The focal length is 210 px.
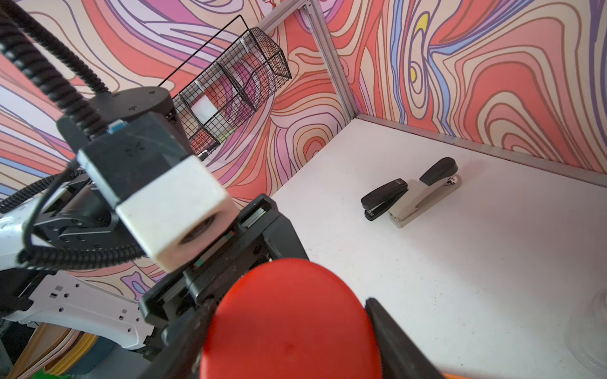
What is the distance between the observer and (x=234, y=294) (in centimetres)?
8.0

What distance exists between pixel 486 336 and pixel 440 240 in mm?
139

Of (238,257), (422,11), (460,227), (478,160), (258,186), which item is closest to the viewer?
(238,257)

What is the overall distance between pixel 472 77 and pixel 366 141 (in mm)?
283

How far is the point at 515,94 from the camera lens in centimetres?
38.7

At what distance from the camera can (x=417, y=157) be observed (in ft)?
1.755

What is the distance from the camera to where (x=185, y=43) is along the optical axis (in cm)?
51.9

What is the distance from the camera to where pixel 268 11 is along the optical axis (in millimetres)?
582

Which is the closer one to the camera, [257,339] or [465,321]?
[257,339]

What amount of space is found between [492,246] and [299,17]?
2.263 feet

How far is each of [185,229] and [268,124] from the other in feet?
2.213

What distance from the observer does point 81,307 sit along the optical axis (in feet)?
1.071

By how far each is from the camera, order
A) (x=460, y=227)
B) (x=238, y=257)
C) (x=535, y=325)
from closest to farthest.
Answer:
(x=238, y=257) → (x=535, y=325) → (x=460, y=227)

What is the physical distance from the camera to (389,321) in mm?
79

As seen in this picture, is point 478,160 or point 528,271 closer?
point 528,271

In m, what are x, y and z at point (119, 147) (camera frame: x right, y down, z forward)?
(-0.068, -0.015, 0.075)

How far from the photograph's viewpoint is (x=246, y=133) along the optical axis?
2.250 feet

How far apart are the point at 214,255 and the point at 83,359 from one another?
0.917 meters

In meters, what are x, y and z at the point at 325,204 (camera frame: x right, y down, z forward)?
(0.057, 0.039, 0.589)

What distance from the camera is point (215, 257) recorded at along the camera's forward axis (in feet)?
0.454

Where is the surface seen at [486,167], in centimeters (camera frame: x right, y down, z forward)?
(35.8, -4.0, 43.8)

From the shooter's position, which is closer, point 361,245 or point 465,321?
point 465,321

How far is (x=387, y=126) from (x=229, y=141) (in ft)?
1.627
